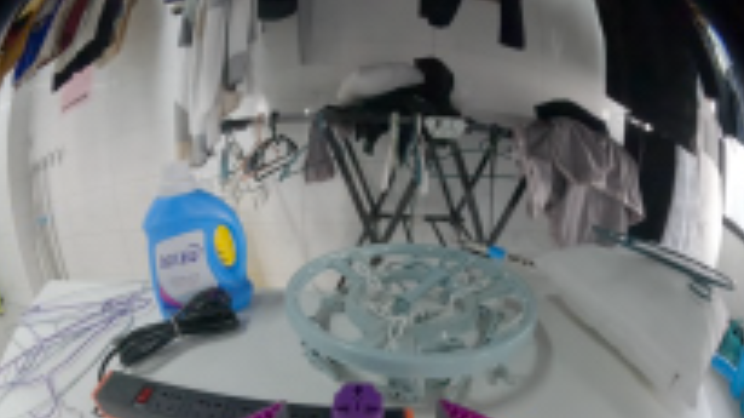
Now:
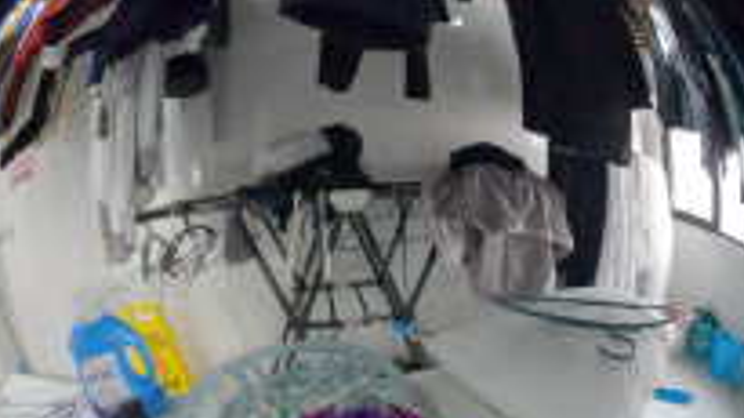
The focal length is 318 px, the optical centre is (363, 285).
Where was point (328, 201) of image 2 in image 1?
[424, 125]
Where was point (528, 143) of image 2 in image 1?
[607, 111]
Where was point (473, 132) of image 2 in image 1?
[555, 91]
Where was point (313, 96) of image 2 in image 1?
[406, 31]
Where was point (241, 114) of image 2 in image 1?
[327, 40]
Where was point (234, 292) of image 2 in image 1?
[304, 214]
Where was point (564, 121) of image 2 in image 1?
[643, 97]
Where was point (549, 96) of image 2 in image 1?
[631, 71]
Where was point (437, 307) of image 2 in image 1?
hidden
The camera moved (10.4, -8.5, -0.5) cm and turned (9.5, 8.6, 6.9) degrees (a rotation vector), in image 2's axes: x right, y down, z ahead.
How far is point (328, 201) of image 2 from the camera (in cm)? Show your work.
In image 1: (424, 125)
Lens distortion: too large to triangulate
Depth ≈ 96.1 cm
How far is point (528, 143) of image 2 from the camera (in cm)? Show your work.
In image 1: (607, 111)
Lens distortion: too large to triangulate
Depth ≈ 157.0 cm
